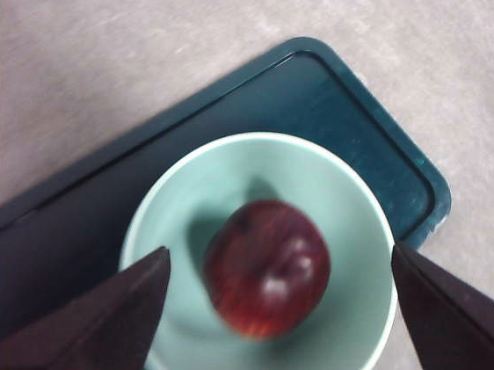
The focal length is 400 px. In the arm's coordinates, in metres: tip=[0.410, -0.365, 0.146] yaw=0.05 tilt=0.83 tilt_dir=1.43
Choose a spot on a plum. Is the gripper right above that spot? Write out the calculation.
Plum: pixel (266, 268)
Where the gripper would land: (259, 283)
Offset right in the image ≈ 0.003 m
Offset up in the image ≈ 0.006 m
Image right, in the arm's axes = (cos(yaw), sin(yaw)) = (cos(0.05), sin(0.05)) = (0.999, 0.050)
Image up, in the arm's axes = (-sin(yaw), cos(yaw)) = (-0.050, 0.999)
Move = offset right × image right + offset up × image up = 0.003 × (0.999, 0.050) + 0.006 × (-0.050, 0.999) = (0.003, 0.006) m
Goal = tip + move = (0.410, -0.365) + (0.003, 0.006) = (0.413, -0.359) m
Length of the move = √(0.003² + 0.006²) = 0.007 m
Lined up (within 0.02 m)? 0.007 < 0.02, so yes
